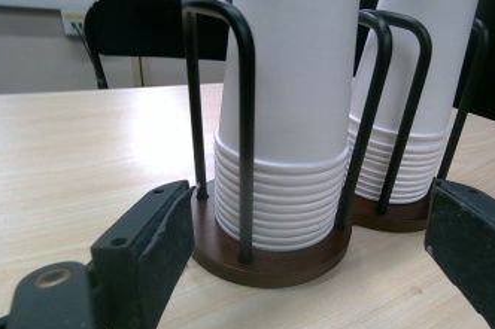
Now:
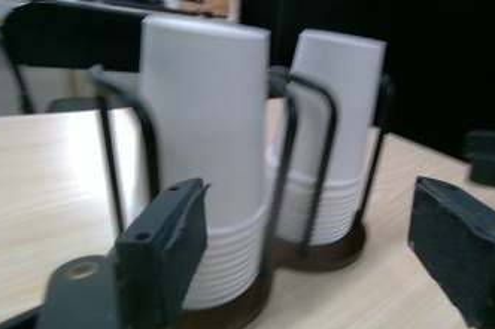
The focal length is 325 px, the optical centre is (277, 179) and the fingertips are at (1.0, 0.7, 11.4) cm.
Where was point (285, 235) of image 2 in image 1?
[363, 191]
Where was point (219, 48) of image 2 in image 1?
out of view
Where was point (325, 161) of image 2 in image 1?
[414, 106]
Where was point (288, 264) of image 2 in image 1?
[361, 222]
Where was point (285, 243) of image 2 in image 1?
[362, 199]
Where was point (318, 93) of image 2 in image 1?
[409, 28]
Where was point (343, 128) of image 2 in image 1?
[432, 73]
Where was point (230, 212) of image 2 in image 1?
[312, 148]
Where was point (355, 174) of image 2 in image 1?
[441, 128]
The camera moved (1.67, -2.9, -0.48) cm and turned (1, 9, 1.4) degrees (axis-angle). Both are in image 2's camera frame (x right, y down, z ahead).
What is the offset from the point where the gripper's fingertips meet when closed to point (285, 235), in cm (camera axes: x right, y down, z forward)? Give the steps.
In image 1: (363, 191)
Lens distortion: small
Without the rotation = (363, 191) rotated by (-1, -9, -1.4) degrees = (311, 195)
Disparity in y = 195 - 235 = -40 px
Pixels from centre = 195 - 179 = 16 px
Depth = (focal length × move down - pixels from centre × move ahead) / disparity = (325 × (-2.9) - 16 × (-0.48)) / (-40) = (-942.5 - (-7.68)) / (-40) = -934.82 / (-40) = 23.4 cm
Right of the camera = (x - centre x) × depth / focal length = (285 - 277) × 23.4 / 325 = 0.6 cm
Down from the camera = (y - centre y) × depth / focal length = (235 - 179) × 23.4 / 325 = 4.0 cm
From the fingertips = (right, down, depth) - fingertips = (0.6, 4.0, 23.4) - (1.0, 0.7, 11.4) = (-0.4, 3.3, 12.0) cm
Between the fingers? no
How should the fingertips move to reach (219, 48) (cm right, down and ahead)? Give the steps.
In image 1: out of view, so can't triangulate
Depth ≈ 12.6 cm
Right of the camera = (x - centre x) × depth / focal length = (219 - 277) × 12.6 / 325 = -2.2 cm
Down from the camera = (y - centre y) × depth / focal length = (48 - 179) × 12.6 / 325 = -5.1 cm
From the fingertips = (right, down, depth) - fingertips = (-2.2, -5.1, 12.6) - (1.0, 0.7, 11.4) = (-3.2, -5.8, 1.2) cm
Between the fingers? no
